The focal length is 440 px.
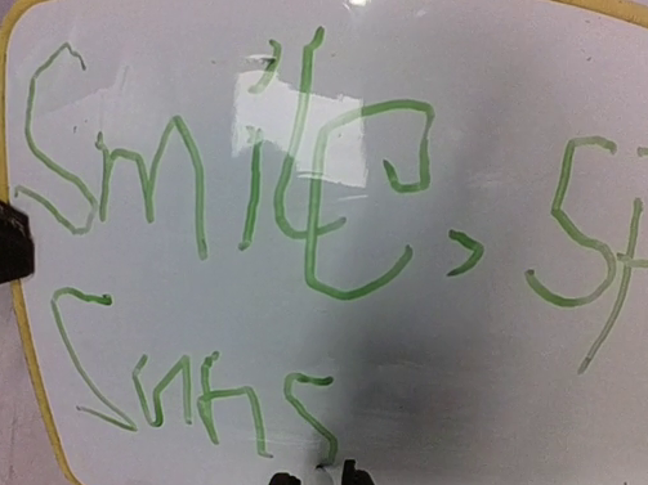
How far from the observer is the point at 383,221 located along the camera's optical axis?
108mm

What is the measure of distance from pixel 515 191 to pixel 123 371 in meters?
0.132

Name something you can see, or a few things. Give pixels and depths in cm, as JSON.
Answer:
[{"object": "whiteboard", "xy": [495, 385], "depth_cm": 11.5}]

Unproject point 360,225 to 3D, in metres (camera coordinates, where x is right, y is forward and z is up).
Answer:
(0.009, 0.109, 0.004)

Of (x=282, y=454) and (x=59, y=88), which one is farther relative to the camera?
(x=282, y=454)

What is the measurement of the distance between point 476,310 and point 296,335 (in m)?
0.049

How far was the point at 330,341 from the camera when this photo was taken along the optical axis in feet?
0.390

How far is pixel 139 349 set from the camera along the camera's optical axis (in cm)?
13.1

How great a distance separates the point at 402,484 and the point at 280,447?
0.043m

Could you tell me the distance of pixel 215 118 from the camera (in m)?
0.107

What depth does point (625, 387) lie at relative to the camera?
4.26 inches

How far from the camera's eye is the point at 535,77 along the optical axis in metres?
0.092

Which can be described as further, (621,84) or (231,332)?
(231,332)

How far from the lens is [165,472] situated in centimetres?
14.8

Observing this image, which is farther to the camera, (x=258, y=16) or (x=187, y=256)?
(x=187, y=256)

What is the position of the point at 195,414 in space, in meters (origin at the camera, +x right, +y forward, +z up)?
(-0.043, 0.135, -0.057)

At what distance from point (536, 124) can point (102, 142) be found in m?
0.114

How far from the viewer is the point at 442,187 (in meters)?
0.103
